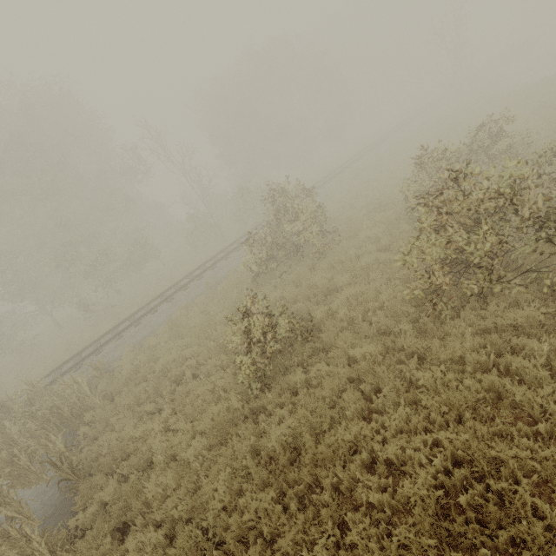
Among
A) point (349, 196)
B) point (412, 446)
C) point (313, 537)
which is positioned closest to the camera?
point (313, 537)

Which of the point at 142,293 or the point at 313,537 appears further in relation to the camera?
the point at 142,293

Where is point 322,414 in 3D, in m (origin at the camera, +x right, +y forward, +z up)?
(0.92, 5.70, -2.81)

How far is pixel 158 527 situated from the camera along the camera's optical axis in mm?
5527

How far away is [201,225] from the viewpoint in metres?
24.8

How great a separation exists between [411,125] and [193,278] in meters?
27.2

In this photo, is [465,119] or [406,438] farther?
[465,119]

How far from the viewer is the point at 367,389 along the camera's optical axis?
5.77 meters

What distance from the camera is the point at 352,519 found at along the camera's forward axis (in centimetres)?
406

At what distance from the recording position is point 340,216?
1555 cm

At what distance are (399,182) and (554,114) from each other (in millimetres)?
7002

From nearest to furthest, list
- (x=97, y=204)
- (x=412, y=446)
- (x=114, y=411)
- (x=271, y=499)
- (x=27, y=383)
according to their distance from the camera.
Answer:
(x=412, y=446) → (x=271, y=499) → (x=114, y=411) → (x=27, y=383) → (x=97, y=204)

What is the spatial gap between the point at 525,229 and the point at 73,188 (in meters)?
25.5

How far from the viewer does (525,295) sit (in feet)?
18.1

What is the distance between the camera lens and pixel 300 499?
4.78 metres

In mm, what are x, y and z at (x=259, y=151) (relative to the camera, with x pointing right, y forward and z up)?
(-2024, 30125, 13697)

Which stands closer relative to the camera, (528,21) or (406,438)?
(406,438)

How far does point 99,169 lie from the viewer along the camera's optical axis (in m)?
21.7

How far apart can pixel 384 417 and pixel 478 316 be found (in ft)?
9.86

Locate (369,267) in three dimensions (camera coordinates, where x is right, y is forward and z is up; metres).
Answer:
(3.15, 9.55, 0.37)
